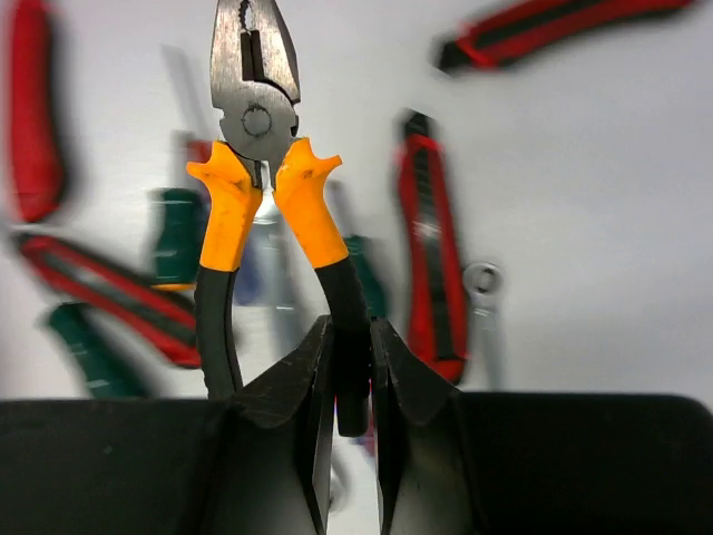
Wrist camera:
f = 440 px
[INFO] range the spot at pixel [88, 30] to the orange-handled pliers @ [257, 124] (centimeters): 24.5
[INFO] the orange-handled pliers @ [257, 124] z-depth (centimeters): 11.4
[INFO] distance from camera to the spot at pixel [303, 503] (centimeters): 7.1
